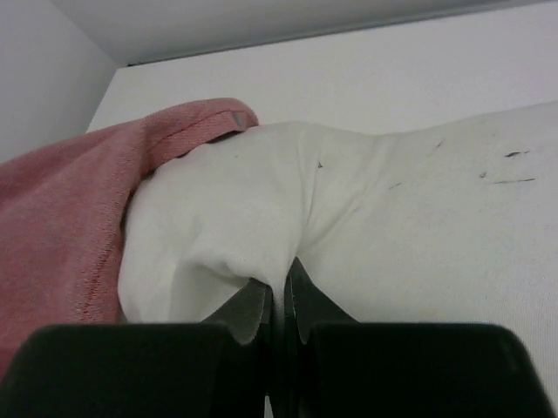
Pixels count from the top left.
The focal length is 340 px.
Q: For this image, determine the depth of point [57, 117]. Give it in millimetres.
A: About 741 millimetres.
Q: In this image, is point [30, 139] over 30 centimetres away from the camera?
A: Yes.
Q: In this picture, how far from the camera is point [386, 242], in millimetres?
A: About 236 millimetres.
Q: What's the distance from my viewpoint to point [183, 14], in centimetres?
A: About 67.2 centimetres.
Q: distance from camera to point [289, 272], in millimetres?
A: About 121 millimetres.
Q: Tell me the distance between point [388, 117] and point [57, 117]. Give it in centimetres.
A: About 70.1 centimetres.
